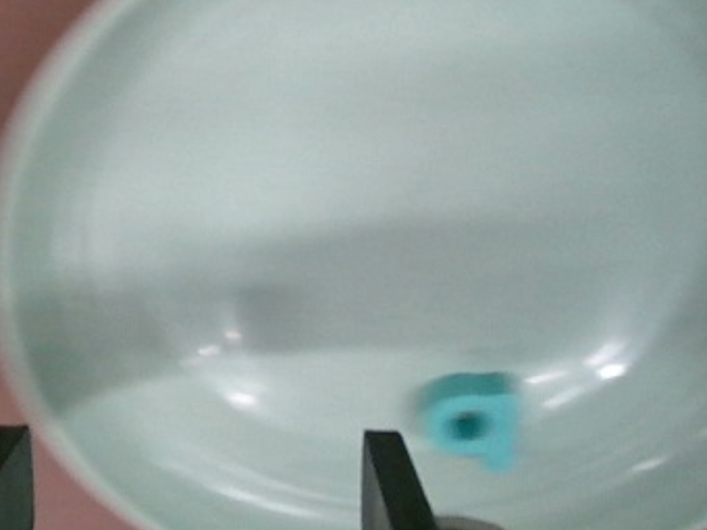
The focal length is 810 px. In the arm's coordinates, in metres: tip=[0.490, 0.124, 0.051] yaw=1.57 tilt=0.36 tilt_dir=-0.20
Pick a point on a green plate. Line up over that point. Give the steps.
Green plate: pixel (206, 148)
Where the gripper would land: (225, 315)
Gap right in the image ≈ -0.003 m
Gap up in the image ≈ 0.049 m
Image right, in the arm's axes = (cos(yaw), sin(yaw)) = (cos(1.57), sin(1.57)) = (0.001, 1.000)
Image up, in the arm's axes = (-sin(yaw), cos(yaw)) = (-1.000, 0.001)
Move = gap right × image right + gap up × image up = -0.003 × (0.001, 1.000) + 0.049 × (-1.000, 0.001) = (-0.049, -0.003) m
New position = tip + move = (0.490, 0.124) + (-0.049, -0.003) = (0.441, 0.121) m
Length of the move = √((-0.049)² + (-0.003)²) = 0.049 m
Already lined up (within 0.02 m)? 0.049 ≥ 0.02, so no
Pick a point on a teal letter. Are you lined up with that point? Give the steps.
Teal letter: pixel (475, 420)
Where the gripper would land: (225, 315)
Gap right in the image ≈ 0.068 m
Gap up in the image ≈ -0.033 m
Image right, in the arm's axes = (cos(yaw), sin(yaw)) = (cos(1.57), sin(1.57)) = (0.001, 1.000)
Image up, in the arm's axes = (-sin(yaw), cos(yaw)) = (-1.000, 0.001)
Move = gap right × image right + gap up × image up = 0.068 × (0.001, 1.000) + (-0.033) × (-1.000, 0.001) = (0.033, 0.068) m
New position = tip + move = (0.490, 0.124) + (0.033, 0.068) = (0.523, 0.192) m
Length of the move = √(0.033² + 0.068²) = 0.076 m
Lined up (within 0.02 m)? 0.076 ≥ 0.02, so no
